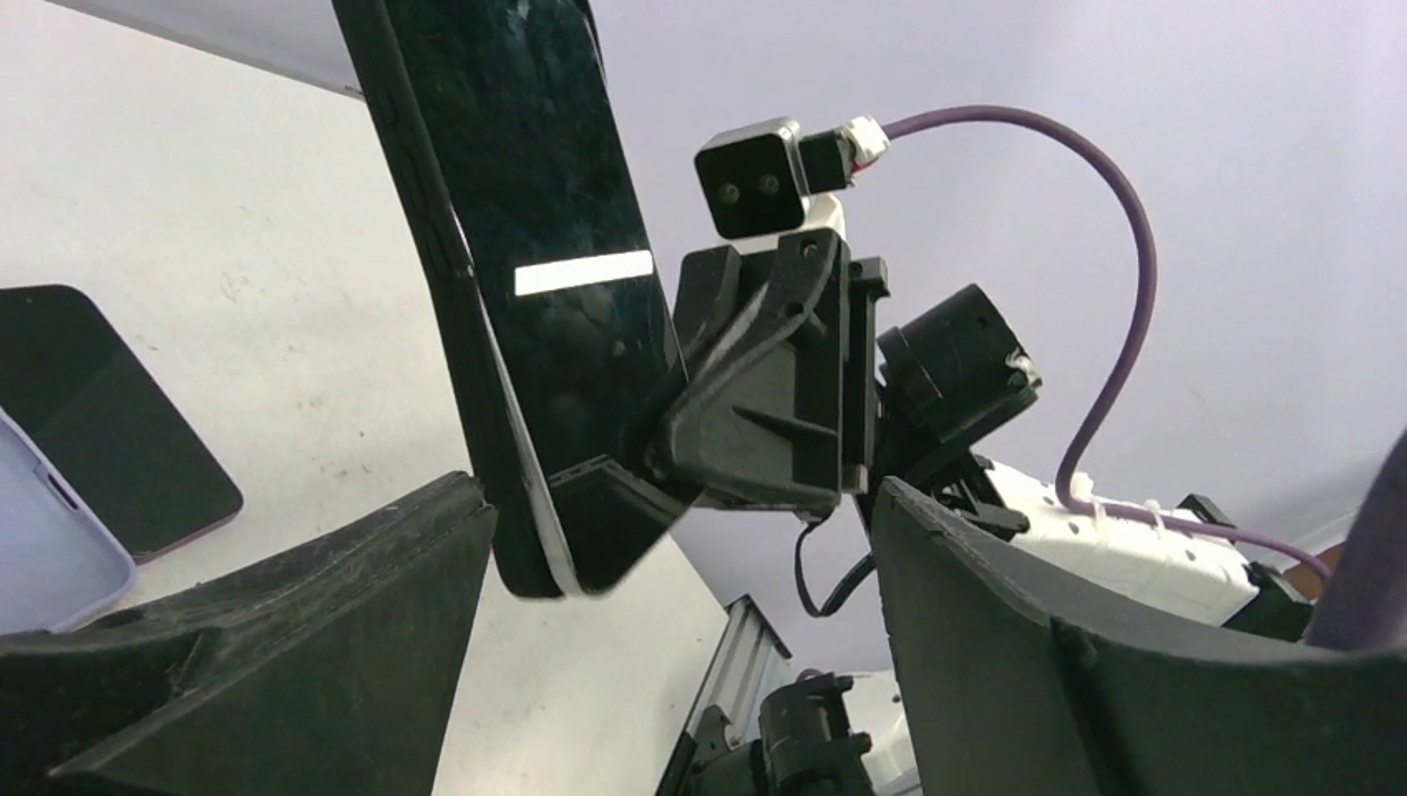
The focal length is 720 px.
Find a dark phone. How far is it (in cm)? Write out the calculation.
Position in the image: (85, 402)
Edge pixels: (48, 457), (150, 377)
Apparent size = √((150 − 48)² + (457 − 377)²) = 130 px
Physical size ≈ 6.6 cm
Distance from the camera = focal length × physical size / apparent size = 720 × 6.6 / 130 = 36.6 cm
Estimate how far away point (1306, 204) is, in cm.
67.5
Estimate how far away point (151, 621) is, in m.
0.074
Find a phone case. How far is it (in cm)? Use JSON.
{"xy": [65, 564], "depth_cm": 30.4}
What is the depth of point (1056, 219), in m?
0.714
